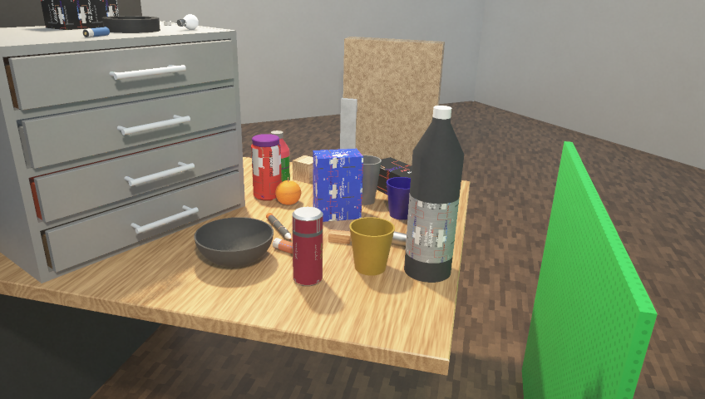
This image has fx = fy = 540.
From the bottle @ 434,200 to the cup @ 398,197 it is 28.6 cm.
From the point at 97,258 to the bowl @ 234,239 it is 25.2 cm.
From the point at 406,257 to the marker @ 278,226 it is 29.9 cm.
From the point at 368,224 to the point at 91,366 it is 99.0 cm.
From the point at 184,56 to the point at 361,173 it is 43.1 cm.
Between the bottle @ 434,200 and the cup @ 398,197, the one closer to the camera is the bottle.
